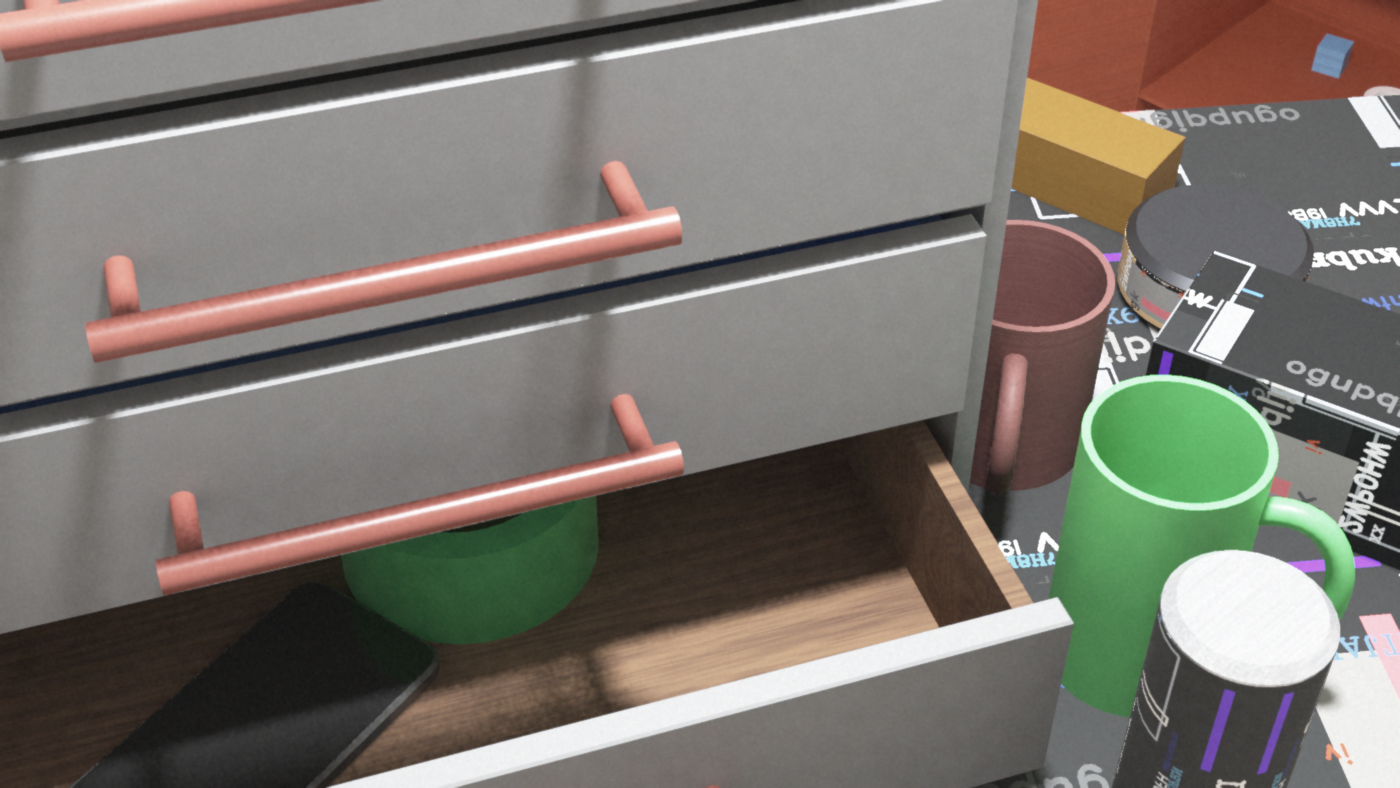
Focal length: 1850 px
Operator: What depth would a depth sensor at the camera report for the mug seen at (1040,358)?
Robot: 72.9cm.
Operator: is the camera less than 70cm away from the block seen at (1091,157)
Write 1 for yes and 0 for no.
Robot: 0
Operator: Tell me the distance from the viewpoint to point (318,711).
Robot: It's roughly 67.0cm from the lens.
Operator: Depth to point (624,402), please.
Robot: Estimated at 60.3cm.
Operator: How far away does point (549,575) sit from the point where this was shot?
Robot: Point (549,575) sits about 69.8cm away.
